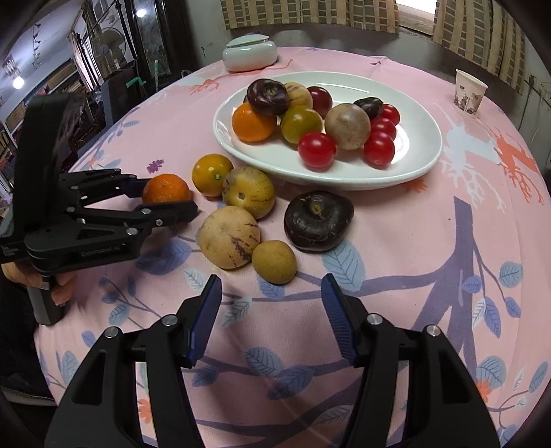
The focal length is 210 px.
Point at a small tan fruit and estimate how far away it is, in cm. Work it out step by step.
Position in the image: (274, 262)
Opposite edges: (258, 245), (292, 279)
Apparent size = √((292 - 258)² + (279 - 245)²) = 48 px
True size ≈ 3.0 cm
Depth = focal length × true size / apparent size = 210 × 3.0 / 48 = 13.1 cm
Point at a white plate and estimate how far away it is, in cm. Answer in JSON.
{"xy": [417, 145], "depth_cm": 17.7}
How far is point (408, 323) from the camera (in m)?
0.105
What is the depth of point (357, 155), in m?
0.184
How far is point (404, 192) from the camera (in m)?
0.160
